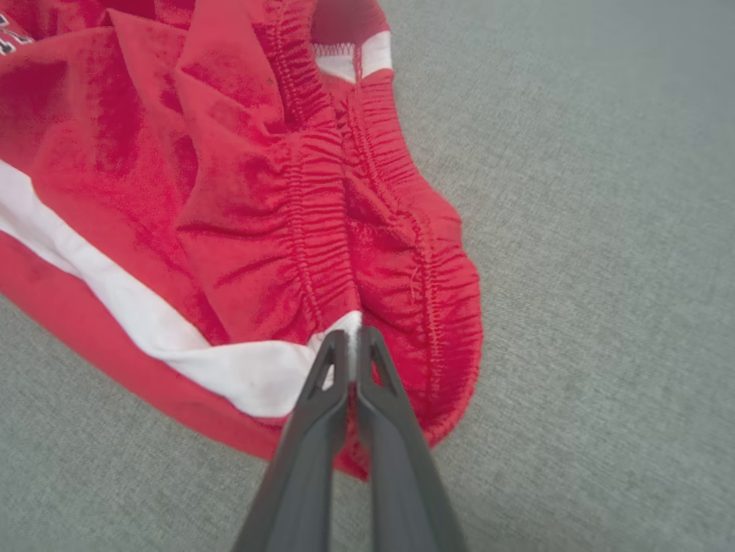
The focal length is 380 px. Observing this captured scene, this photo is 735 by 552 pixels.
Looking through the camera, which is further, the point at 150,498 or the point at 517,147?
the point at 517,147

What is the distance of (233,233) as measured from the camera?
4.27 inches

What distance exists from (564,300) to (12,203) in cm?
19.5

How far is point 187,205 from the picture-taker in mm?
105

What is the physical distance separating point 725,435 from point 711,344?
28 mm

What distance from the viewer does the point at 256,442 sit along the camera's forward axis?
10.1 cm

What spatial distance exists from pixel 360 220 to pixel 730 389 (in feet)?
0.42

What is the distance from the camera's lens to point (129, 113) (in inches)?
5.09

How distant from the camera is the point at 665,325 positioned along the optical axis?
0.412 feet

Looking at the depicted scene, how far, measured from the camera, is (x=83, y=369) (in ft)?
0.42

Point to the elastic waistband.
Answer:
(317, 192)

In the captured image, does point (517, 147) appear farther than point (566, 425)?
Yes

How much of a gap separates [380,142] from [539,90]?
0.09 m

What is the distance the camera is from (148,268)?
0.366 feet

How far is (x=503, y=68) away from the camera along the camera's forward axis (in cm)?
17.8

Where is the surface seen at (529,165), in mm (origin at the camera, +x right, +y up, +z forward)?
(64, 44, 152)

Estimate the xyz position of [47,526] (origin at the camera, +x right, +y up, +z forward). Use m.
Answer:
(-0.104, -0.082, 0.112)
